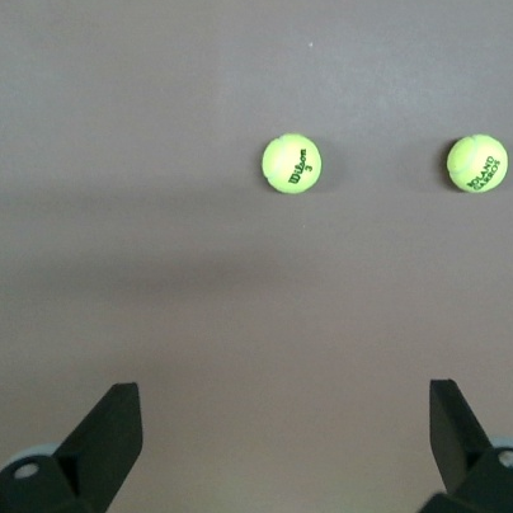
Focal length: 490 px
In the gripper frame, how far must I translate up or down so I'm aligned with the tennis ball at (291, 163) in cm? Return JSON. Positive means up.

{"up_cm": 6.7}

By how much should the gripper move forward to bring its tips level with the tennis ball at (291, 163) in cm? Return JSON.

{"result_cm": 38.0}

